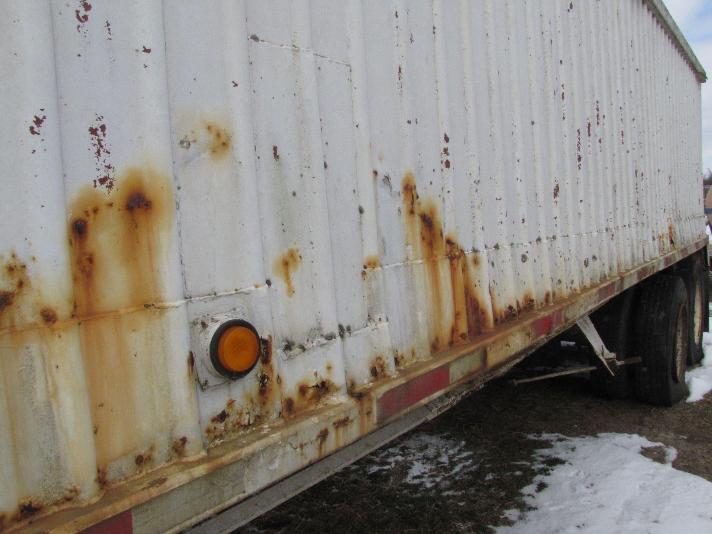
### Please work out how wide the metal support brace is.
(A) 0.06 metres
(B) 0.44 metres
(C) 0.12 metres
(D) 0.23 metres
A

